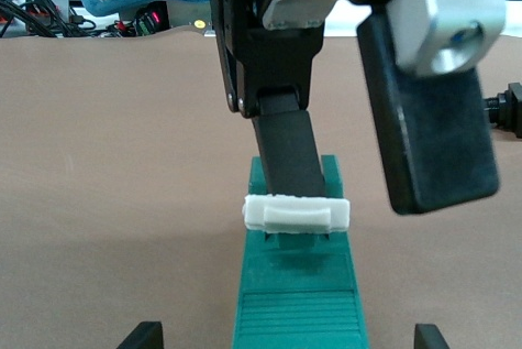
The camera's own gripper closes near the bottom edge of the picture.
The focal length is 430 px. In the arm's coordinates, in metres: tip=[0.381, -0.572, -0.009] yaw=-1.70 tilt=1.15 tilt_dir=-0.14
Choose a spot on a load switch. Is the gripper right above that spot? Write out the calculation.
Load switch: pixel (295, 313)
Going straight down, the gripper lands at: (288, 347)
Offset right in the picture: about 0.003 m
Offset up in the picture: about -0.011 m (measured in the arm's xy plane; from this camera angle, the point appears above the landing spot)
Picture right, in the arm's axes = (cos(yaw), sin(yaw)) = (cos(-1.70), sin(-1.70)) = (-0.129, -0.992)
Picture up, in the arm's axes = (-sin(yaw), cos(yaw)) = (0.992, -0.129)
Move = offset right * picture right + offset up * picture up = 0.003 * (-0.129, -0.992) + (-0.011) * (0.992, -0.129) = (-0.011, -0.002) m
New position = tip + move = (0.381, -0.572) + (-0.011, -0.002) = (0.370, -0.574) m
Distance to move = sqrt((-0.011)^2 + (-0.002)^2) = 0.011 m
Lined up (within 0.02 m)? 0.011 < 0.02, so yes
